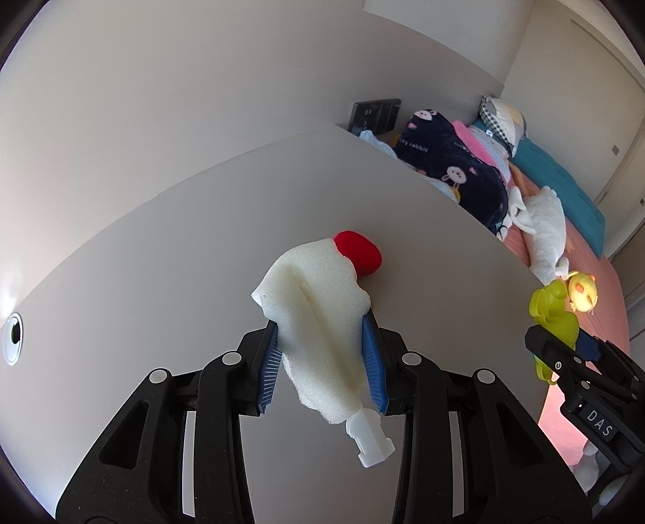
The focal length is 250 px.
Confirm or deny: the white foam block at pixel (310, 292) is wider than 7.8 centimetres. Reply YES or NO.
NO.

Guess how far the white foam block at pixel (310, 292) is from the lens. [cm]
10.8

